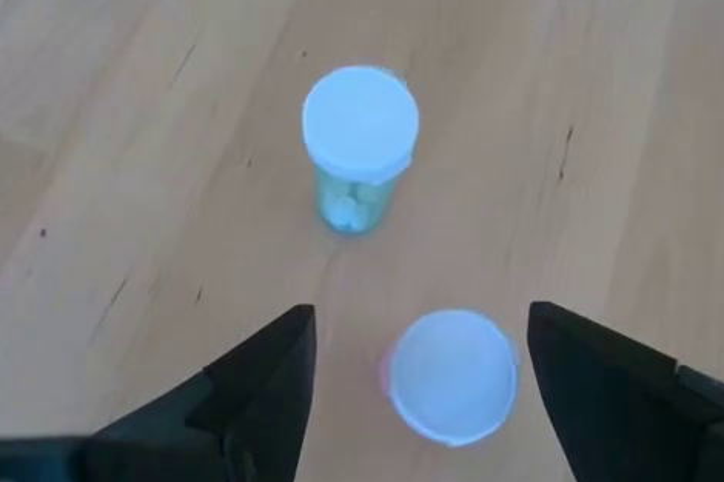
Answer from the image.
* **the round cap seen at column 359, row 107 width (real) (centimetres):** 3
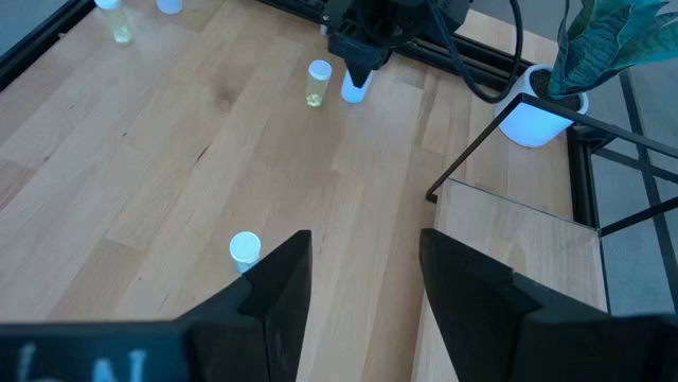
* **the cap seen at column 246, row 243 width (real) (centimetres):** 3
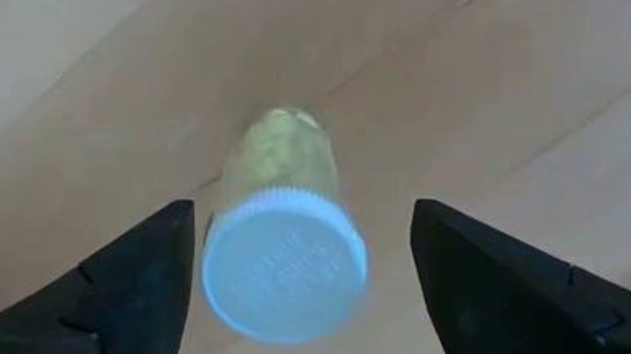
* **the white cap seen at column 285, row 256 width (real) (centimetres):** 3
